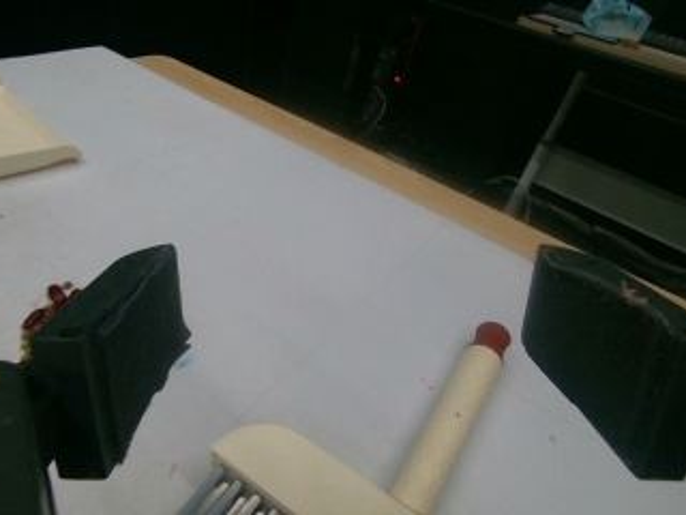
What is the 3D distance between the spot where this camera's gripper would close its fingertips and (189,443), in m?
0.15

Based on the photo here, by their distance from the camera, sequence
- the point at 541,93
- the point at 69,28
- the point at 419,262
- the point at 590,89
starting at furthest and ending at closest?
the point at 541,93 → the point at 590,89 → the point at 69,28 → the point at 419,262

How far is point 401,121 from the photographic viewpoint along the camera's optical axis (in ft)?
6.29

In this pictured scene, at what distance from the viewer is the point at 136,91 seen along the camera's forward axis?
0.51 m

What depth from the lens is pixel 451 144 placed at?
1819mm

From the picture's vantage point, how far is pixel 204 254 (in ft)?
1.06

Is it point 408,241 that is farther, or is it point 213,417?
point 408,241

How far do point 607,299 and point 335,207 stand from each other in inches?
13.31

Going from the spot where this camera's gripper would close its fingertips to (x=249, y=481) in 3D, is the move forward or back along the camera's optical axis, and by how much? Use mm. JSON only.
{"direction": "forward", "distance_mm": 76}

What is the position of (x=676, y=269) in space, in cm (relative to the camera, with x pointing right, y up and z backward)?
(110.1, -3.9, -159.9)

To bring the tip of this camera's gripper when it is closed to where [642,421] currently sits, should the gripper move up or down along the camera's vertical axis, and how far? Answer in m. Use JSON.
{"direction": "down", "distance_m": 0.018}

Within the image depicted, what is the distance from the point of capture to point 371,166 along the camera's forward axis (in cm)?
52.5

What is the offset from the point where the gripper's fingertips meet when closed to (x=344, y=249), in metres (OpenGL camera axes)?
(-0.002, 0.012, -0.251)

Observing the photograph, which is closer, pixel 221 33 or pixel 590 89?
pixel 221 33

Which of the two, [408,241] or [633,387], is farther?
[408,241]

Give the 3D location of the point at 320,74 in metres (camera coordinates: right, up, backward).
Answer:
(-0.081, 0.640, -1.622)

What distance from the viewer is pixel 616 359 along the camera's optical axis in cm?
7.7

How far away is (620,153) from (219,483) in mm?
1623

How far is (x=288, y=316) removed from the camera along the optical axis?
0.968 feet

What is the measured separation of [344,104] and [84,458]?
177.7 centimetres

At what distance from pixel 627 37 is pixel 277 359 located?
1199mm

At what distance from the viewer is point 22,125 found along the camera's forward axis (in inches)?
15.85

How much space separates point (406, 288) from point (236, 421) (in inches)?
6.31

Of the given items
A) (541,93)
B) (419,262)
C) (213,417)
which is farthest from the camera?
(541,93)

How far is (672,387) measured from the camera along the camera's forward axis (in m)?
0.07

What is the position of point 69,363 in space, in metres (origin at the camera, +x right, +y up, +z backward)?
(-0.037, -0.015, -0.062)
